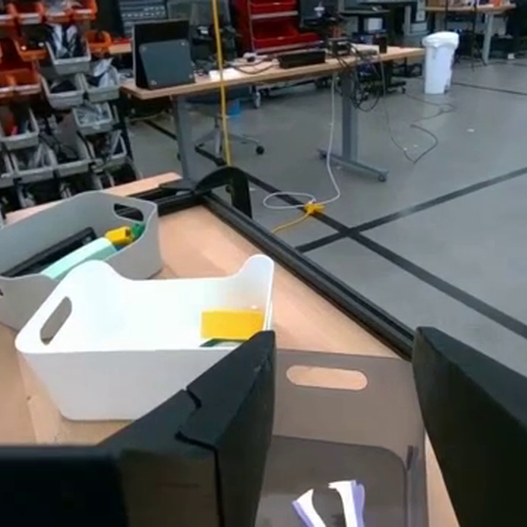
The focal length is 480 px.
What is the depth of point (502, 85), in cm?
529.9
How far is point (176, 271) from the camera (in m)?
0.60
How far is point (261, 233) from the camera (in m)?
0.65
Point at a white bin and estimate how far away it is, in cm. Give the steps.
Pixel: (439, 43)
Edges: (440, 32), (440, 92)
Apparent size = 92 - 32 = 60 px
Real size ≈ 59.7 cm
Depth = focal length * real size / apparent size = 480 * 59.7 / 60 = 477.6 cm
